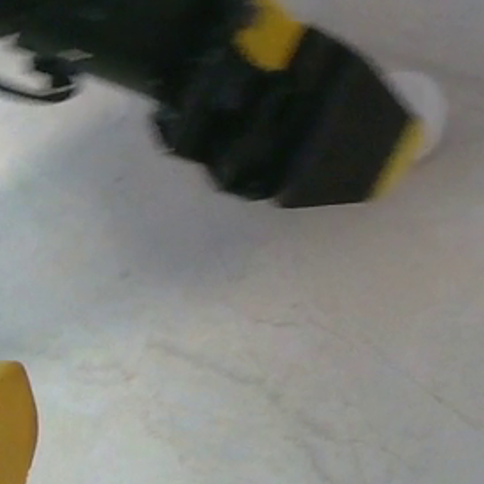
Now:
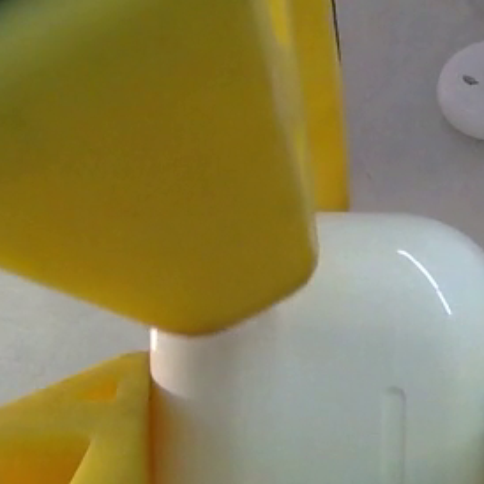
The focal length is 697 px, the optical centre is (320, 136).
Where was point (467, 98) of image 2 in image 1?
hidden
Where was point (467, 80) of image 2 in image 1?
hidden
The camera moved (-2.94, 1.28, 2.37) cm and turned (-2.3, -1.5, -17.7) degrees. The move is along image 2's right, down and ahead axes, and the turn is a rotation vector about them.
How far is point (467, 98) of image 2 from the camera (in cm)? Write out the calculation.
Same point in image 1: hidden, so can't triangulate
Depth ≈ 30.4 cm
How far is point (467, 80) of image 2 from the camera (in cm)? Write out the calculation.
Same point in image 1: hidden, so can't triangulate
Depth ≈ 30.7 cm
